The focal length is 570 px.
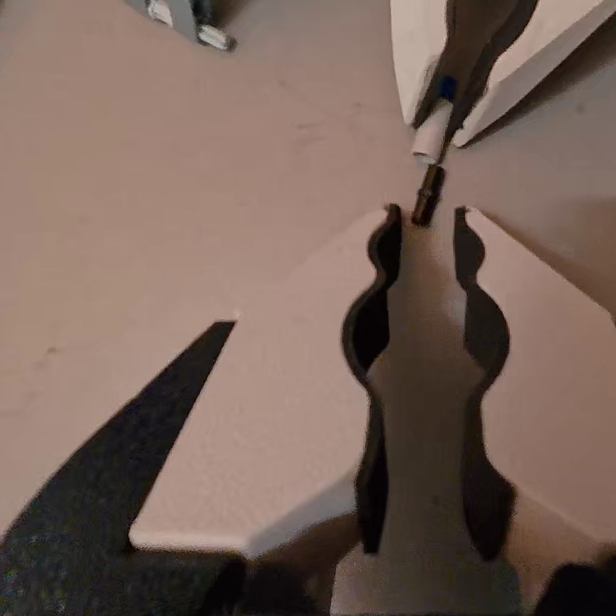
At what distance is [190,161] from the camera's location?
0.17 metres

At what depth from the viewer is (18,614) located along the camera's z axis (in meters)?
0.07

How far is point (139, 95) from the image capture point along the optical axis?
0.17 meters

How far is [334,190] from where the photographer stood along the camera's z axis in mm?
157

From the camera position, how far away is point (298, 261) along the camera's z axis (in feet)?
0.52

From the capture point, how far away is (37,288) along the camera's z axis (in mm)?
172

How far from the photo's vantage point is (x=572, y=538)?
0.201 feet

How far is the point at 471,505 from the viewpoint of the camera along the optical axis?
8.2cm
